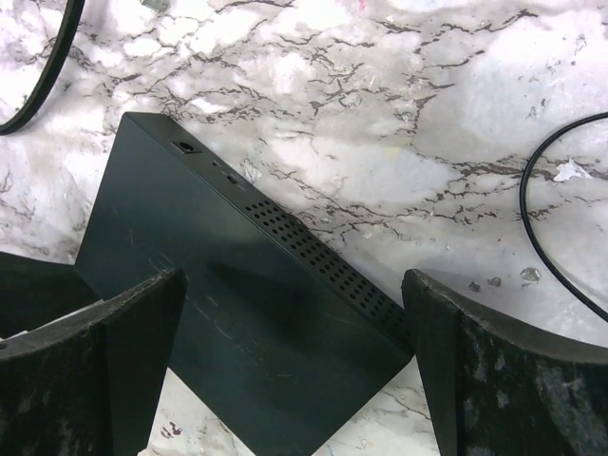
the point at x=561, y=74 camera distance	11.6 cm
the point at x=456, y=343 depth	9.6 cm
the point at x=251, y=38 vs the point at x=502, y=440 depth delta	8.3 cm
